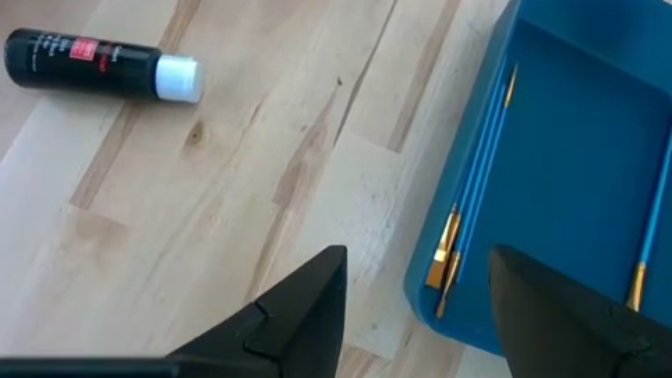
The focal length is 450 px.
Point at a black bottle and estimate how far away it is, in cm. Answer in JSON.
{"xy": [95, 63], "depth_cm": 25.3}
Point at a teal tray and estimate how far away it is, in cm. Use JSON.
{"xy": [600, 95], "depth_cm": 35.4}
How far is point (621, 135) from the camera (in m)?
0.35
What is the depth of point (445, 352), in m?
0.30
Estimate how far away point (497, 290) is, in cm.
10.0
